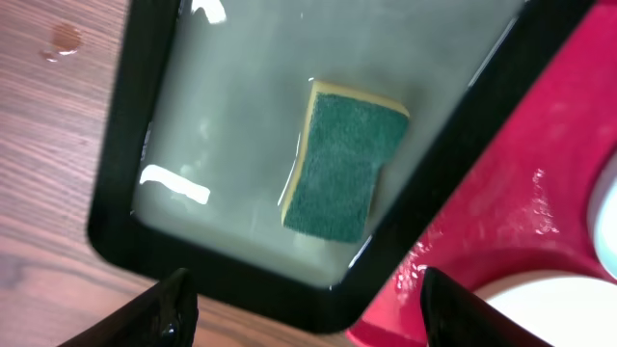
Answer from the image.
Query: I'm trying to figure out how much farther back the surface at [561, 190] is than the green sponge at [343, 165]. Any idea in cm? No need to be exact. Answer in a sentence.
Result: The offset in depth of the surface at [561, 190] relative to the green sponge at [343, 165] is 4 cm.
Query: Distance from the surface at [337, 82] to the wet black tray at [126, 173] in cm? No need to be exact. Answer in a sentence.
Result: As the crow flies, the wet black tray at [126, 173] to the surface at [337, 82] is 15 cm.
Query: Looking at this photo, what's the depth of the wet black tray at [126, 173] in cm? No need to be exact. Answer in a sentence.
Result: The camera sees the wet black tray at [126, 173] at a depth of 20 cm.
Query: Any idea how far the surface at [561, 190] is from the green sponge at [343, 165] in cm? No need to be exact. Answer in a sentence.
Result: The direct distance between the surface at [561, 190] and the green sponge at [343, 165] works out to 16 cm.
Query: Kindly provide the distance between the surface at [341, 40] and the surface at [80, 309]. (Unit: cm) No need to be exact. Answer in a sentence.
Result: distance from the surface at [341, 40] to the surface at [80, 309] is roughly 31 cm
Query: From where this photo was taken, how far away is the surface at [466, 120] in cm? No need to be exact. Answer in a sentence.
Result: Seen from the camera, the surface at [466, 120] lies at a depth of 18 cm.
